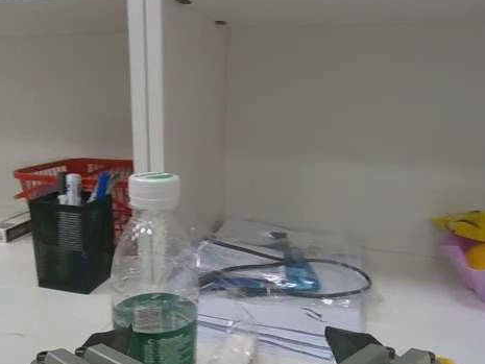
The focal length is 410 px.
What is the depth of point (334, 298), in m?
0.458
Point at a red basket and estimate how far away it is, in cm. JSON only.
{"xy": [40, 177], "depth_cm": 58.7}
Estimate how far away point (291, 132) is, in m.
0.643
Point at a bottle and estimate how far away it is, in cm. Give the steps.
Position in the image: (153, 274)
Opposite edges: (112, 270), (196, 270)
Span in pixels = 196 - 112 = 84 px
True span ≈ 5.6 cm
Distance from the camera = focal length · true span / span in pixels = 410 · 5.6 / 84 = 27.3 cm
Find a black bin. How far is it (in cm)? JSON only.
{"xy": [72, 237], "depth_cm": 47.0}
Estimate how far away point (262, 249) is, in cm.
53.8
